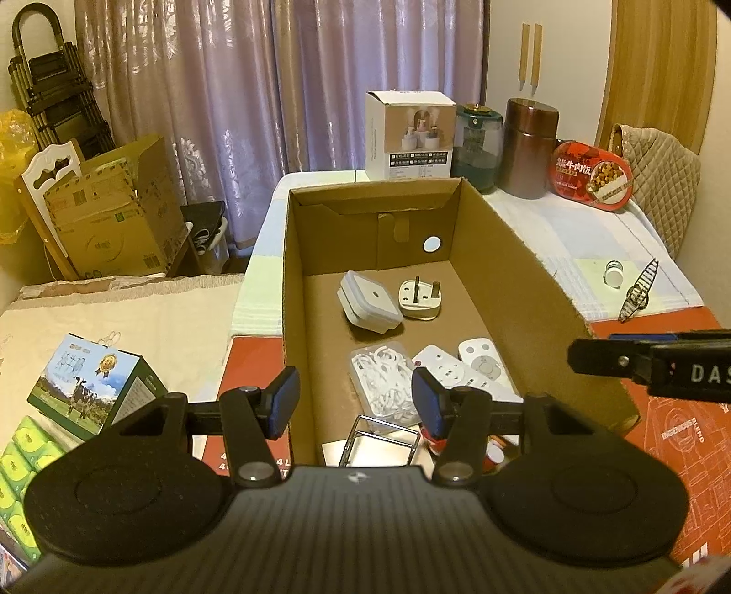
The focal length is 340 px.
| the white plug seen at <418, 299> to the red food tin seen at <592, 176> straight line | 538 mm |
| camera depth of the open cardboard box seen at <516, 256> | 296 mm |
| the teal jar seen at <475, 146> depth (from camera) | 559 mm |
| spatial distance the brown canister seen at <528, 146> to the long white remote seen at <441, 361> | 485 mm |
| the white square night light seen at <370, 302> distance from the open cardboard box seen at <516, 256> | 151 mm |
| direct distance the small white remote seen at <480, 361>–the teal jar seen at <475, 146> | 420 mm |
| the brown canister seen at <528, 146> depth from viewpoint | 557 mm |
